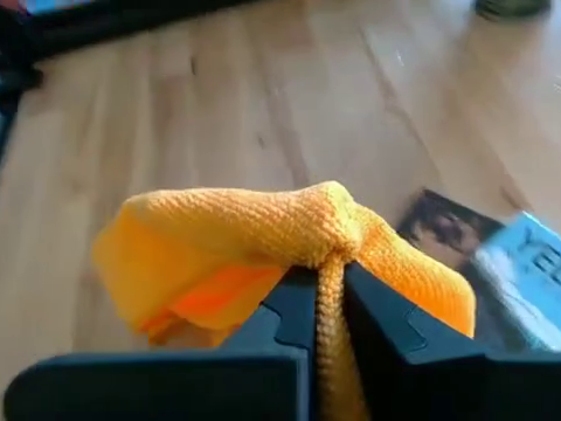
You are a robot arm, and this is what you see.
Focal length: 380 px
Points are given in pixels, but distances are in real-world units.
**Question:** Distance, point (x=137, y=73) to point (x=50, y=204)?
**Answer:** 6.3 inches.

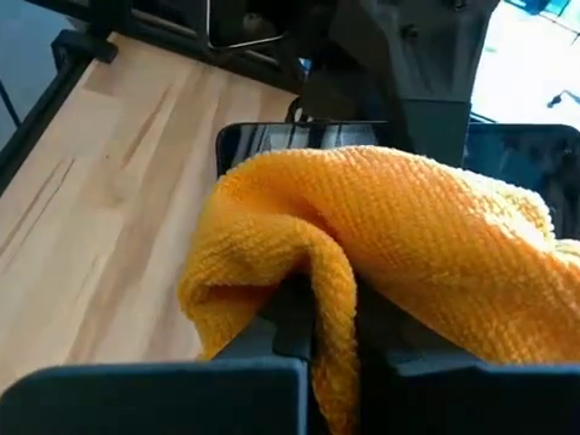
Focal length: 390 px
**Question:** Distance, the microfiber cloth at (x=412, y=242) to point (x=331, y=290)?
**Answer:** 0.8 inches.

